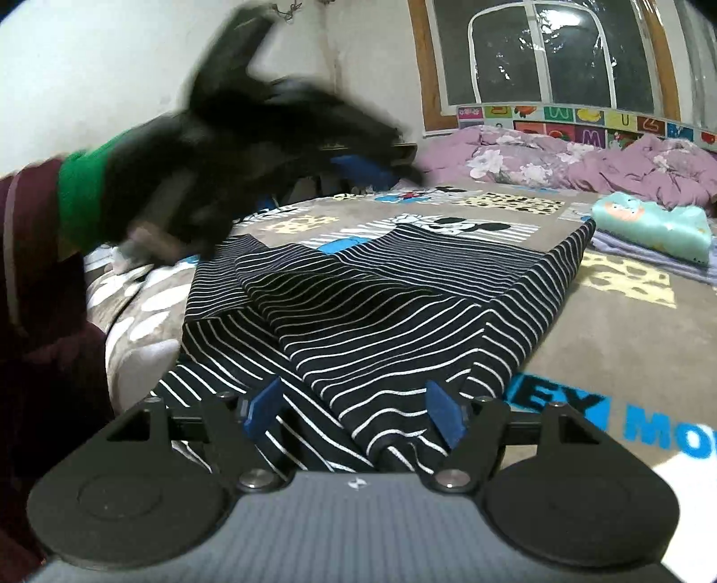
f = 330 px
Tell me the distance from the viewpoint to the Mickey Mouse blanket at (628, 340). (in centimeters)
19.3 centimeters
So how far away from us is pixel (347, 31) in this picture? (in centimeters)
185.5 centimeters
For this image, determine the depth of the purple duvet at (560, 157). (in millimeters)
1174 millimeters
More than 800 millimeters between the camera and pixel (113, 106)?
Yes
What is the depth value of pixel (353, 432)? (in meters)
0.140 meters
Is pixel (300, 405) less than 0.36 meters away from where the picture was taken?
Yes
